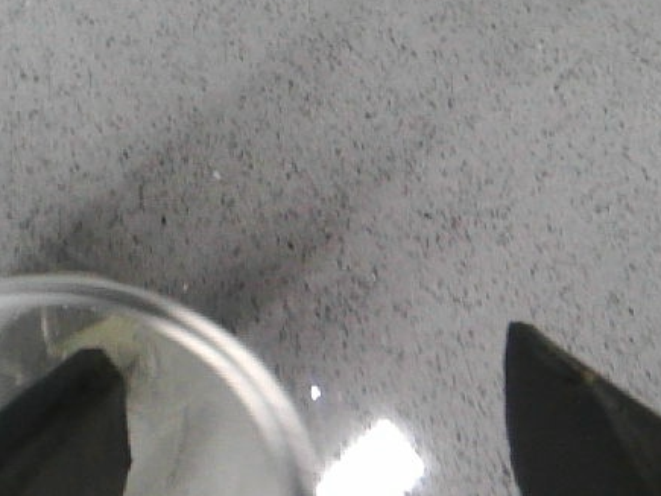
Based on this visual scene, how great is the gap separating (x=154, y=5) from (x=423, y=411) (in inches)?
7.93

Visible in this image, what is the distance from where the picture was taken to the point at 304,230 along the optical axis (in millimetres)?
305

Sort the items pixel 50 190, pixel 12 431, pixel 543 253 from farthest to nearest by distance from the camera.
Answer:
pixel 543 253 → pixel 50 190 → pixel 12 431

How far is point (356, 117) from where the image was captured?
315 mm

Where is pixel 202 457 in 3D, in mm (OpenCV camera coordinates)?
(-49, 80, 290)

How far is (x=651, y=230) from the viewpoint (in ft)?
1.066

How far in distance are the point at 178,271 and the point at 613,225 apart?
0.184 metres

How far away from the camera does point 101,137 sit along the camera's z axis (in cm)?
30.0

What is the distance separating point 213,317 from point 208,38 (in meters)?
0.117

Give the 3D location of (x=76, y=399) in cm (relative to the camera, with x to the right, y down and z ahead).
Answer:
(-3.3, 2.0, 9.7)

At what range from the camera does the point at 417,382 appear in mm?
303

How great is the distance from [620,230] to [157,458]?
0.213m

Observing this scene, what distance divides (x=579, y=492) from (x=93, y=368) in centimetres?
6.6

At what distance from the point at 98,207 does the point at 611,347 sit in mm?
218

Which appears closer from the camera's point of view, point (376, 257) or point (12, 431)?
point (12, 431)

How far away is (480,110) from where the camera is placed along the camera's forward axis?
1.060 feet

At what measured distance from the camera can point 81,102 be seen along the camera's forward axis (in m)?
0.301

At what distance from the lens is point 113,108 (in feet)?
0.993

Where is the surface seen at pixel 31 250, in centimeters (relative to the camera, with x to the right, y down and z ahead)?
(-11.7, 0.1, 29.1)

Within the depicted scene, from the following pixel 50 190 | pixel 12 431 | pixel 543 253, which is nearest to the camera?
pixel 12 431

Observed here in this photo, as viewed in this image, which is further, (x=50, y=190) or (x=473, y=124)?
(x=473, y=124)

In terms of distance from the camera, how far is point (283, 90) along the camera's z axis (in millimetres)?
313
